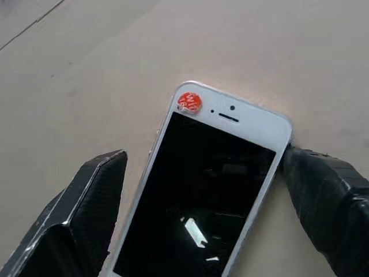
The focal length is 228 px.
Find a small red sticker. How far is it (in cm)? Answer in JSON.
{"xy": [189, 101], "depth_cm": 11.0}
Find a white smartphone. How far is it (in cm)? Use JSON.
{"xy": [211, 190], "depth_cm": 10.4}
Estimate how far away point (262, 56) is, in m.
0.110
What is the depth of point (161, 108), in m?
0.123
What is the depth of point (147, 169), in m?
0.114
